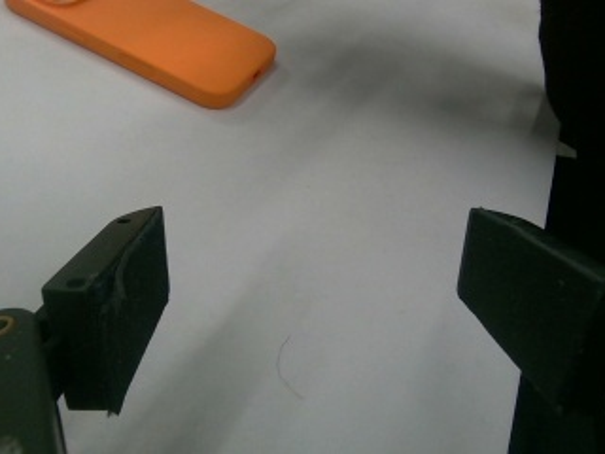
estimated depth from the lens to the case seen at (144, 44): 0.219 meters
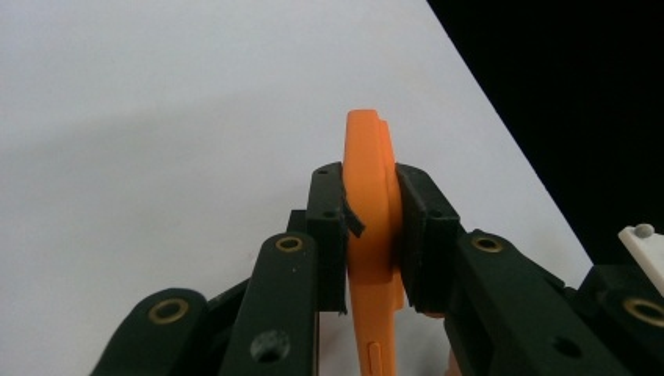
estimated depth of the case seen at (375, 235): 0.092 meters
